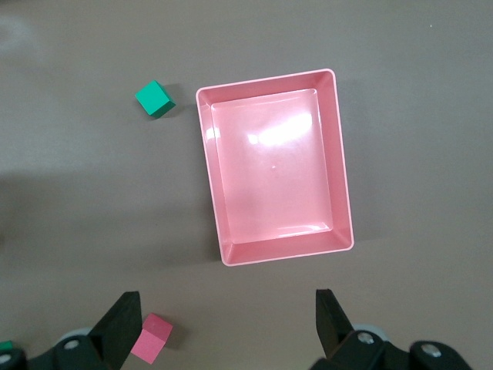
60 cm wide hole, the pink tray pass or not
yes
